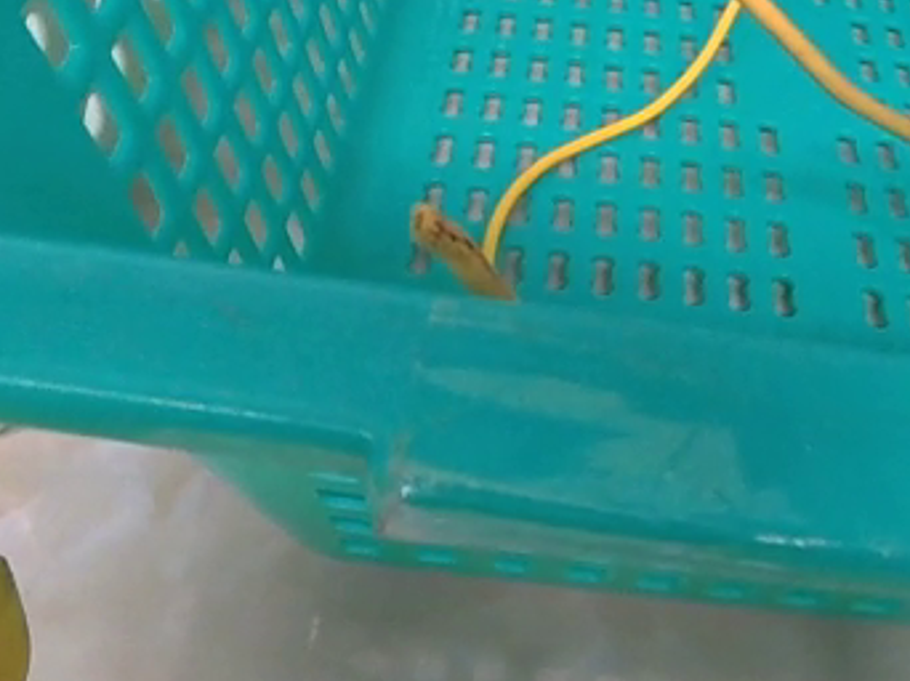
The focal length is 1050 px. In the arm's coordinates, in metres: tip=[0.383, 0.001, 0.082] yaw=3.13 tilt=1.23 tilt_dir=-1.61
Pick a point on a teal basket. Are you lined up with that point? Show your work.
Teal basket: pixel (485, 360)
Going straight down, the gripper lands at: (545, 606)
Offset right in the picture ≈ -0.007 m
Offset up in the picture ≈ 0.000 m
Picture right, in the arm's axes = (cos(yaw), sin(yaw)) = (cos(3.13), sin(3.13)) = (-1.000, 0.012)
Picture up, in the arm's axes = (-sin(yaw), cos(yaw)) = (-0.012, -1.000)
Move = offset right × picture right + offset up × picture up = -0.007 × (-1.000, 0.012) + 0.000 × (-0.012, -1.000) = (0.007, 0.000) m
Target = tip + move = (0.383, 0.001) + (0.007, 0.000) = (0.390, 0.001) m
Length of the move = √(0.007² + 0.000²) = 0.007 m
Lined up (within 0.02 m)? 0.007 < 0.02, so yes
